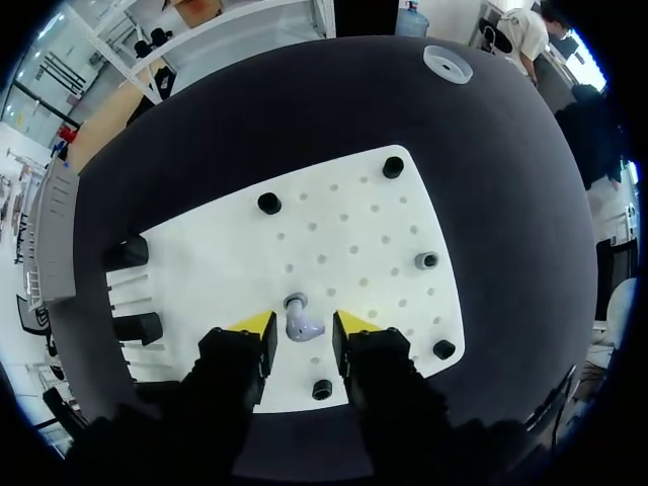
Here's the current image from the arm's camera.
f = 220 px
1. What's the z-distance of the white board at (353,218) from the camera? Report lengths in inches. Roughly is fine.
Maybe 5 inches.
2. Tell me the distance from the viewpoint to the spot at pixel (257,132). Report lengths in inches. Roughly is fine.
6 inches, roughly.
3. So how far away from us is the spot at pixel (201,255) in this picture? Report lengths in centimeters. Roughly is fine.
13 centimeters, roughly.
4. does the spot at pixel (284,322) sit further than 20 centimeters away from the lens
No
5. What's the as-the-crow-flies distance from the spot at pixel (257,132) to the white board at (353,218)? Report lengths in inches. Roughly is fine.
Estimated: 4 inches.
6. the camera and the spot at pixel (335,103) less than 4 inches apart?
No
